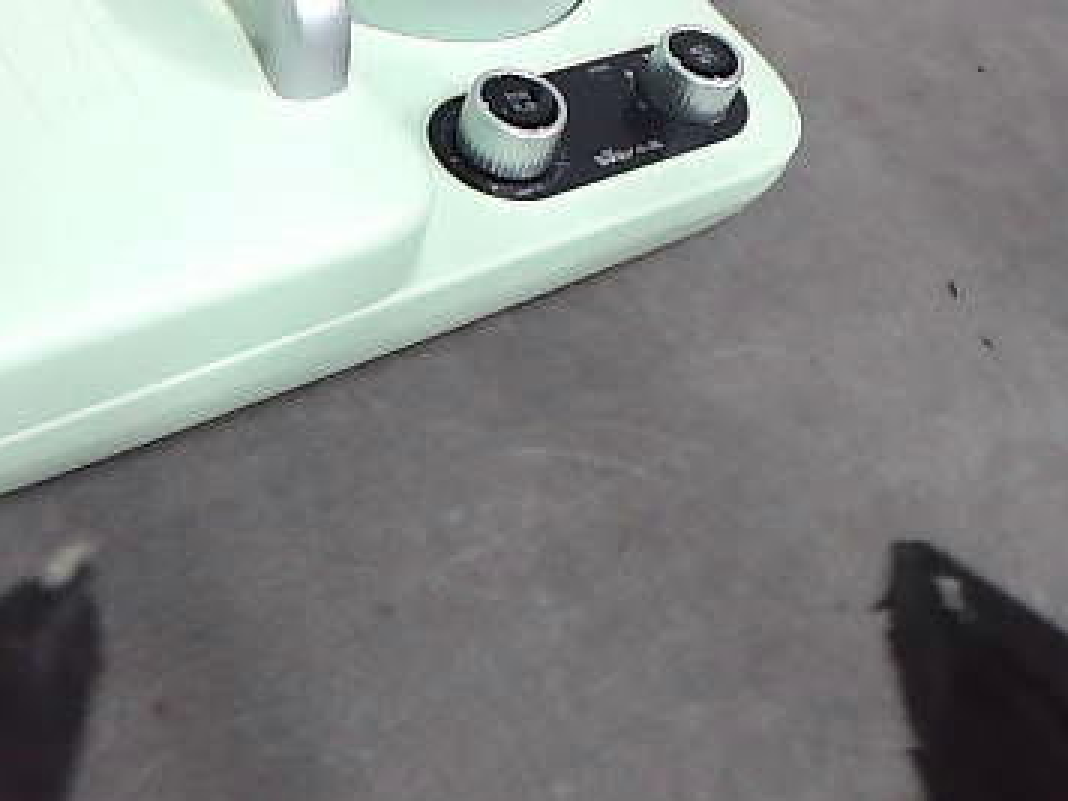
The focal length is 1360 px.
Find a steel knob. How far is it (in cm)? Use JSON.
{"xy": [511, 127], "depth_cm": 42.7}
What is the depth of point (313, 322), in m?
0.380
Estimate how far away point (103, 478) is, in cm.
39.4
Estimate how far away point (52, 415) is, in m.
0.342
